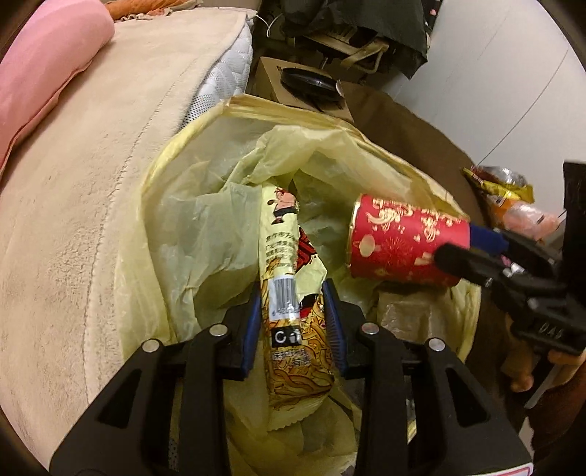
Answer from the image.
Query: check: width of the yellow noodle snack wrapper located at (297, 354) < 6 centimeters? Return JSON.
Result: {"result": true}
